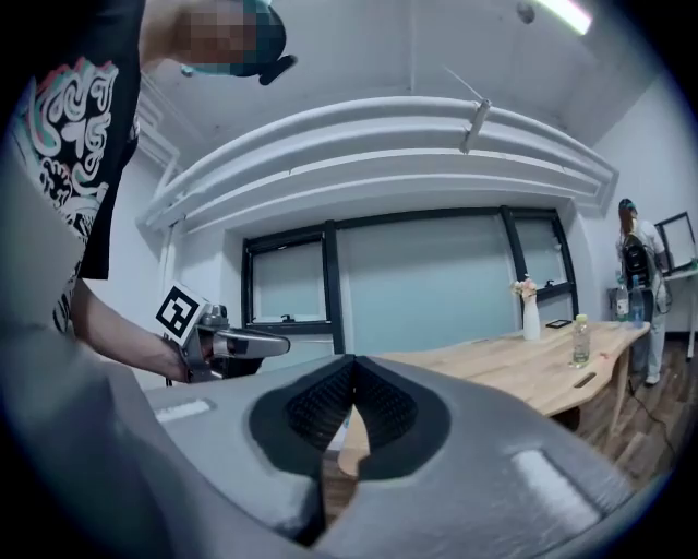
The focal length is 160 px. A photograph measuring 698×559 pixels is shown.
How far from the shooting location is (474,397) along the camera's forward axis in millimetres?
50

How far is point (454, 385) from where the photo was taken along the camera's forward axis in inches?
2.53

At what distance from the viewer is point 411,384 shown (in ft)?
0.226

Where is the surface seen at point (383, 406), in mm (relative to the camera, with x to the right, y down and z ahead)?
(18, 74, 77)

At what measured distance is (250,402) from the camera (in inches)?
1.99

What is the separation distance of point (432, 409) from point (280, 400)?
6.1 centimetres

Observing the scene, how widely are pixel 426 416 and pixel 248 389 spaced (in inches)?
2.99

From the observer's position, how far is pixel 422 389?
64 mm

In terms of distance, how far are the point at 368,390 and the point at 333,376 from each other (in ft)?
0.087

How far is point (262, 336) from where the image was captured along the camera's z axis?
213 millimetres

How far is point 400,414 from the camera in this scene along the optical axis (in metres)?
0.062

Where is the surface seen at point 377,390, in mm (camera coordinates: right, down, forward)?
(16, 67, 83)

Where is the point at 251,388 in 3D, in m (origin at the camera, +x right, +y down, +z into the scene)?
(-0.046, 0.053, 0.061)

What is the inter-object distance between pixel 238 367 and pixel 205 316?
8.6 cm

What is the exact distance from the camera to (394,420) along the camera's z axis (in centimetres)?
6.6

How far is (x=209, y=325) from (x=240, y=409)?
20.4 centimetres

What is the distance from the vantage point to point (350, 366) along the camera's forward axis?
10.3cm
